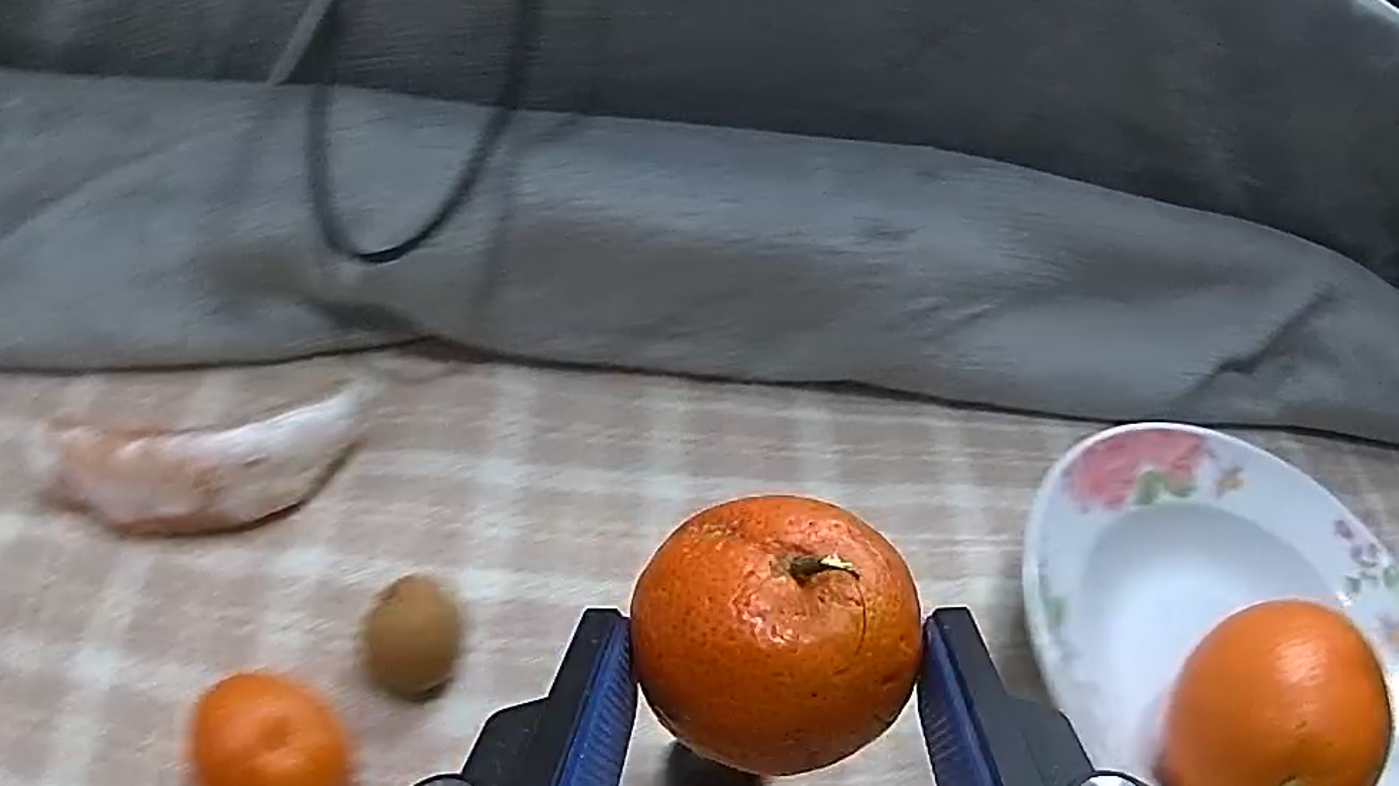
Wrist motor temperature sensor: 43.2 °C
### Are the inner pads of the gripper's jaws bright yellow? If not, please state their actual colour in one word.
Blue

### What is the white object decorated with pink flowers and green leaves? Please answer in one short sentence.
It is a plate.

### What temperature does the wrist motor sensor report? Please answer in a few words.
43.2 °C

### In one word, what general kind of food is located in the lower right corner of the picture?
Fruit

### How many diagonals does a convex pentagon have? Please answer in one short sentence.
A convex pentagon has five diagonals.

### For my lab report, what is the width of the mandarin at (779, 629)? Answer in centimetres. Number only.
3.8

